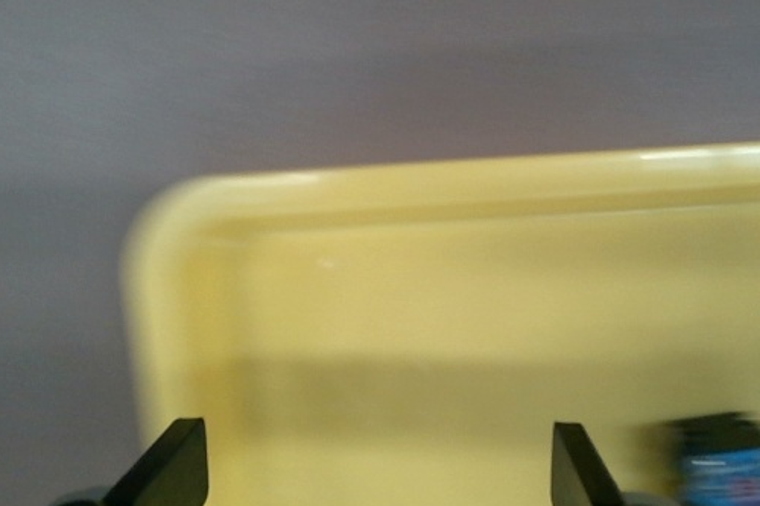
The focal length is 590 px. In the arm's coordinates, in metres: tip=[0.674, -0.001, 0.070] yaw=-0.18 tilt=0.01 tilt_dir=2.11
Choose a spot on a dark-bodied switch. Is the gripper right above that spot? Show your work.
Dark-bodied switch: pixel (733, 468)
Where the gripper would land: (396, 353)
Gap right in the picture ≈ 0.120 m
Gap up in the picture ≈ -0.035 m
Picture right, in the arm's axes = (cos(yaw), sin(yaw)) = (cos(-0.18), sin(-0.18)) = (0.984, -0.179)
Picture up, in the arm's axes = (-sin(yaw), cos(yaw)) = (0.179, 0.984)
Move = gap right × picture right + gap up × picture up = 0.120 × (0.984, -0.179) + (-0.035) × (0.179, 0.984) = (0.112, -0.056) m
Target = tip + move = (0.674, -0.001) + (0.112, -0.056) = (0.786, -0.057) m
Length of the move = √(0.112² + (-0.056)²) = 0.125 m
Lined up (within 0.02 m)? 0.125 ≥ 0.02, so no
